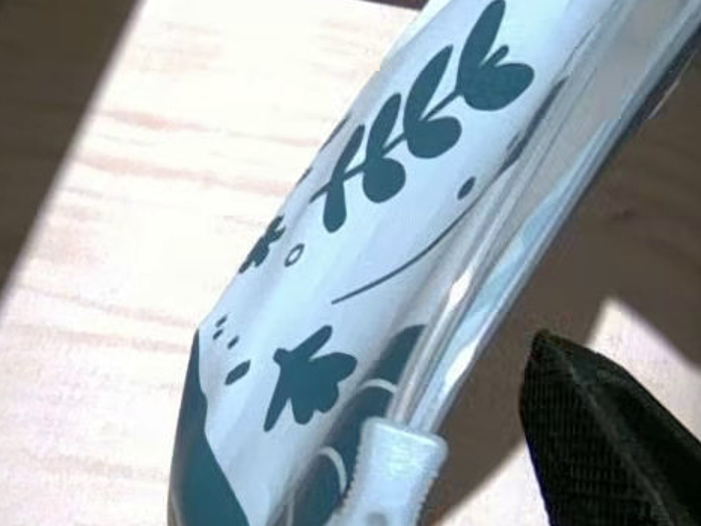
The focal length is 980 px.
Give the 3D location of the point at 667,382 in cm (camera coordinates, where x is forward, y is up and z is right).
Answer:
(28.7, -3.3, 8.3)

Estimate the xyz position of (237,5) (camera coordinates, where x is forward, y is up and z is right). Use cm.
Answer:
(34.7, 8.8, -4.1)

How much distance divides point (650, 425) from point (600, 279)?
193 mm

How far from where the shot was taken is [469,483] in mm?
258

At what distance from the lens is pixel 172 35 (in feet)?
1.102

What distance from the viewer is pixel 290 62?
335mm

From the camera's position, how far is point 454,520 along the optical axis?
0.252 meters

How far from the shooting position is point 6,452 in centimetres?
24.4

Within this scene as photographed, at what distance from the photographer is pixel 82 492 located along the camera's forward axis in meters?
0.242

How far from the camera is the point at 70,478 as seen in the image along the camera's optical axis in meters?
0.243

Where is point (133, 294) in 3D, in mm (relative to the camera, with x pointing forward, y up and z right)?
(277, -9, -63)

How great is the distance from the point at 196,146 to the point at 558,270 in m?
0.113

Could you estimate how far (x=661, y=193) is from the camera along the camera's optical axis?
1.058 ft

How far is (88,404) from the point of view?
256mm
